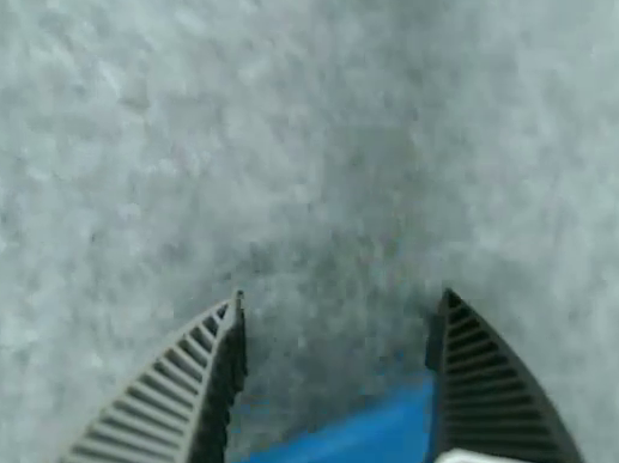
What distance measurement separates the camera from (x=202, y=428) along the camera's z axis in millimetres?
88

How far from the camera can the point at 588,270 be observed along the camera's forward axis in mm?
128

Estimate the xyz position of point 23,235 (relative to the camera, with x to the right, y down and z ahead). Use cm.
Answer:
(-6.9, 0.1, 13.0)

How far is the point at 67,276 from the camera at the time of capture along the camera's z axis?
0.128 metres

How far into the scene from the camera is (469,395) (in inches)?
3.64

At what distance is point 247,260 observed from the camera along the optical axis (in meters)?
0.129

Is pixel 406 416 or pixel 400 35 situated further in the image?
pixel 400 35

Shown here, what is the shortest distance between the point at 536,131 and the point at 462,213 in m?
0.029

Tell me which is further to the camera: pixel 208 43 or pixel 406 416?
pixel 208 43

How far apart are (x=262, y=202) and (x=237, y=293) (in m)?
0.023

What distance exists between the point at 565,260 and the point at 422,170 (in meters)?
0.040

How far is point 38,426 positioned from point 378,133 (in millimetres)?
105

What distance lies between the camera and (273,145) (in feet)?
0.441

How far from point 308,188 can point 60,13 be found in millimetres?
80

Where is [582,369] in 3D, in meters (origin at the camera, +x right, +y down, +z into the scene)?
(0.062, 0.031, 0.124)

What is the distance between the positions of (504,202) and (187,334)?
80 mm

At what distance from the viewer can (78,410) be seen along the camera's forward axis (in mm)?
122

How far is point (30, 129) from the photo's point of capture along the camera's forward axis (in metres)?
0.135

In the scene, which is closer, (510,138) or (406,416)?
(406,416)

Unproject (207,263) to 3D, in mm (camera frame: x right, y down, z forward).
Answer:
(-24, 8, 128)

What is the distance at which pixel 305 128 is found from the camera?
135mm
